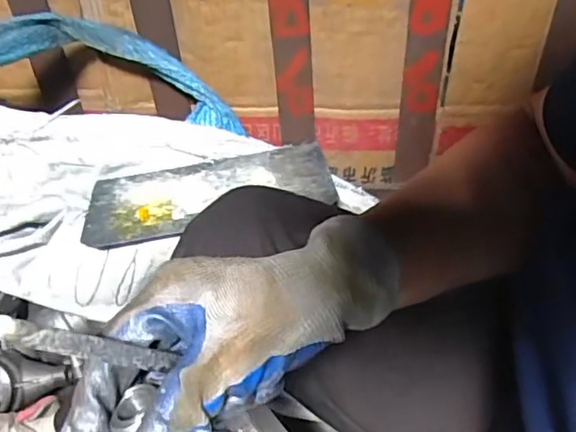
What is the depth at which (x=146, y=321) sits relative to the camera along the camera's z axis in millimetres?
254

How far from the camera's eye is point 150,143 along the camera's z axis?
60.4 centimetres

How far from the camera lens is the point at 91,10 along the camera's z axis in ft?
1.913

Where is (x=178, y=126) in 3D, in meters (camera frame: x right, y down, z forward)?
(-0.112, -0.092, 0.604)

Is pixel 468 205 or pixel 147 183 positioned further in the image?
pixel 147 183

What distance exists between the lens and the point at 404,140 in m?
0.674

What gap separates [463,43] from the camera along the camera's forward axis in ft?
1.916

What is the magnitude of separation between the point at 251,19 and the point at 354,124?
0.172 meters

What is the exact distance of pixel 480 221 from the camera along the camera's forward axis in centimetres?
30.8

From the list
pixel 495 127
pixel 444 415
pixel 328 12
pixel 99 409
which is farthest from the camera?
pixel 328 12

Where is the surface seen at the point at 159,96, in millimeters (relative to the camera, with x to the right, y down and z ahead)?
(-144, -134, 662)

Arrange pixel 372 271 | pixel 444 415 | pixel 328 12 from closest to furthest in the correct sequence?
pixel 372 271
pixel 444 415
pixel 328 12

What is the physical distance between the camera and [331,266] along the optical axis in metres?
0.281

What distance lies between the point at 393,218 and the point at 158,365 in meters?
0.141

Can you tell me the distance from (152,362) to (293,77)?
0.445m

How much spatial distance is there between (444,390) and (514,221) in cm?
16.2

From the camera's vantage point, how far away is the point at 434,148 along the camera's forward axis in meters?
0.694

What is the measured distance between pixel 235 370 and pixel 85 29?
1.369 ft

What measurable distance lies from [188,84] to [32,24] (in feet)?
0.494

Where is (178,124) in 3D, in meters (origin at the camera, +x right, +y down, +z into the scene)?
(-0.112, -0.093, 0.604)

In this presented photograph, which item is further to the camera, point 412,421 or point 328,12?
point 328,12

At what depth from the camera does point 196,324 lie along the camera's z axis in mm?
262

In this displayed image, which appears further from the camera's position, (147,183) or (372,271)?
(147,183)
